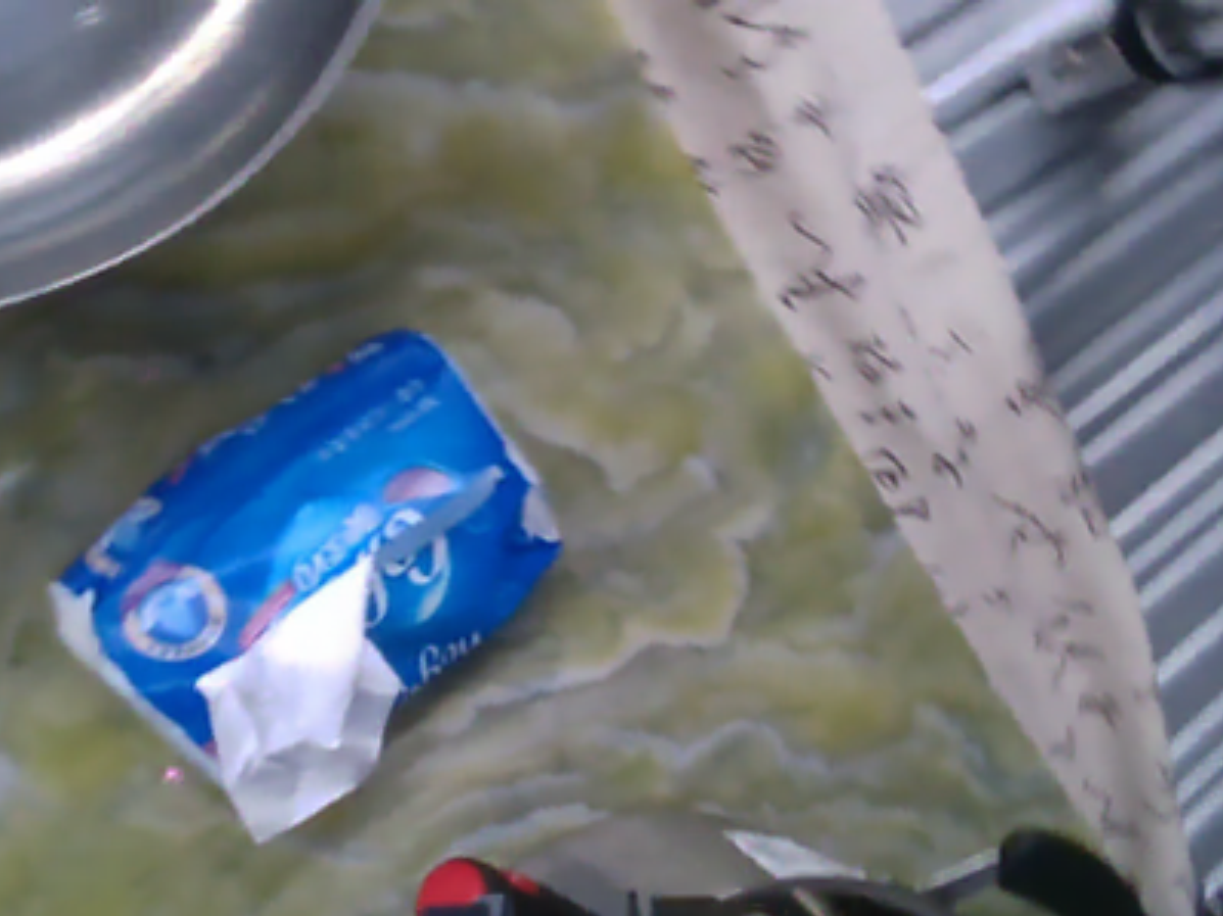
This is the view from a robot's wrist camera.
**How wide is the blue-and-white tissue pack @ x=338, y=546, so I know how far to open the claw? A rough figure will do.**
about 14 cm

